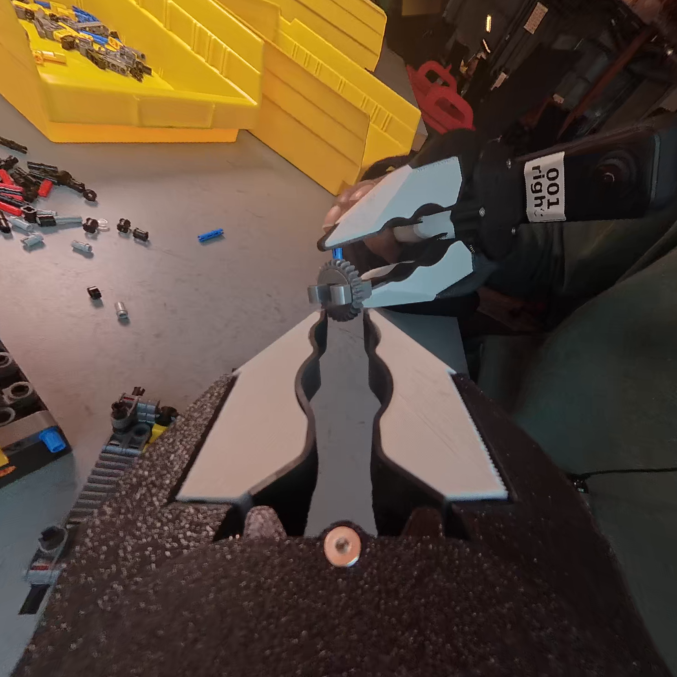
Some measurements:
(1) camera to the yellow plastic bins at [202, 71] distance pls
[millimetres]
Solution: About 377mm from the camera.
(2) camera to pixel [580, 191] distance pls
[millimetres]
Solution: About 181mm from the camera.
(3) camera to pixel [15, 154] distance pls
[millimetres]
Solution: About 245mm from the camera.
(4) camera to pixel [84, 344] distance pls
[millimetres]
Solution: About 180mm from the camera.
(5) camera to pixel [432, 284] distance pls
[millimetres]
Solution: About 186mm from the camera.
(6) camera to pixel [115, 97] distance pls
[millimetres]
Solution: About 258mm from the camera.
